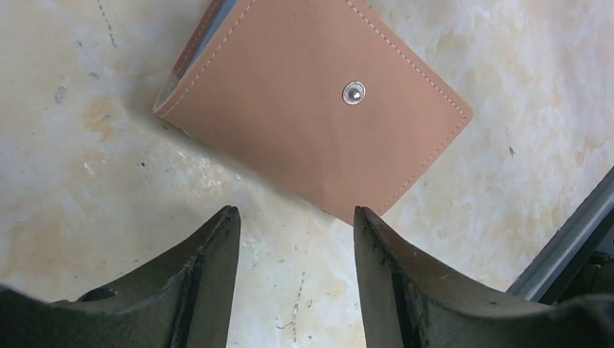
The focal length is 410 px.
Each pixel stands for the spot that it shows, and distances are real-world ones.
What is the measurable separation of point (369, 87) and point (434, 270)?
80 mm

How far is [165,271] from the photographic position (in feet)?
0.286

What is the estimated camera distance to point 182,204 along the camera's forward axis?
0.162 m

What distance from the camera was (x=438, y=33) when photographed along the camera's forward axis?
0.813ft

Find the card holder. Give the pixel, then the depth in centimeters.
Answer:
[314,88], 14.7 centimeters

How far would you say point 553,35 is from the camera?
325 millimetres

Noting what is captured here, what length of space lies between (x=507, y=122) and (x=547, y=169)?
6.6 cm

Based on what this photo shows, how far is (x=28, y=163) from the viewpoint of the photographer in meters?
0.133

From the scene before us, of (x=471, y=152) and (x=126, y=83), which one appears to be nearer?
(x=126, y=83)

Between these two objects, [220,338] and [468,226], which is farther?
[468,226]

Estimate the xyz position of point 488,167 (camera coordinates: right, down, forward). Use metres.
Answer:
(0.121, -0.004, 0.277)

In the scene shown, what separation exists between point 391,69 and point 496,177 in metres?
0.170

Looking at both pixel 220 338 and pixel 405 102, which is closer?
pixel 220 338

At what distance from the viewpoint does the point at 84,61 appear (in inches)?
5.57

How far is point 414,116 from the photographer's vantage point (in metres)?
0.163

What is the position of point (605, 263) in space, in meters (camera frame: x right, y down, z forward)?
(0.237, 0.071, 0.331)

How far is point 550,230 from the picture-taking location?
325 millimetres

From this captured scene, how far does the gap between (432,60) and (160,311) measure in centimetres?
22.4
